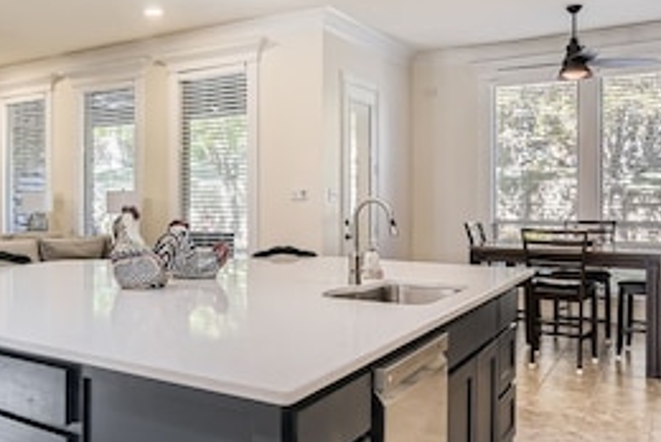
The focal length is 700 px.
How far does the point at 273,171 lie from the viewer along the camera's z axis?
642 cm

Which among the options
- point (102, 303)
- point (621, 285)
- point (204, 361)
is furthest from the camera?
point (621, 285)

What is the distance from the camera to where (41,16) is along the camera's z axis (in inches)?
237

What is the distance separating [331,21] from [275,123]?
102 centimetres

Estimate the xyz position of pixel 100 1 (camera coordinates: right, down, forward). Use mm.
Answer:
(-1964, -1860, 5608)

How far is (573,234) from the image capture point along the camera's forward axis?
229 inches

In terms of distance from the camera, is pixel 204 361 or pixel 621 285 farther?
pixel 621 285

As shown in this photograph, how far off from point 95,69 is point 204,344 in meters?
6.50

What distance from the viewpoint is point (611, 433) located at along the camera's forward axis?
4.07 meters

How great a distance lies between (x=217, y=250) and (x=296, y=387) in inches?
72.2

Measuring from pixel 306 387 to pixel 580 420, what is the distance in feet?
10.7

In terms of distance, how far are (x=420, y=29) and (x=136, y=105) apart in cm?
299

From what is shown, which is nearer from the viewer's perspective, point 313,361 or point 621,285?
point 313,361

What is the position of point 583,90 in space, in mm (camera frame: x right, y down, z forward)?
(2361, -1289, 7300)

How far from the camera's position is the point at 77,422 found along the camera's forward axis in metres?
1.73

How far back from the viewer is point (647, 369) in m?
5.36

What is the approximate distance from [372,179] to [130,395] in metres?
5.71

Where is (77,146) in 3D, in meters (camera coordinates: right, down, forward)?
(-2.94, -0.87, 7.65)

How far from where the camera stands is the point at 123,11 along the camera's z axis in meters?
5.96

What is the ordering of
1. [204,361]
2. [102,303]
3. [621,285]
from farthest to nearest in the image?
[621,285] > [102,303] > [204,361]

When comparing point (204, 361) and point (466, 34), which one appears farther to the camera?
point (466, 34)

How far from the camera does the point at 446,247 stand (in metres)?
7.96

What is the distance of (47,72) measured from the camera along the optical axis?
25.7ft
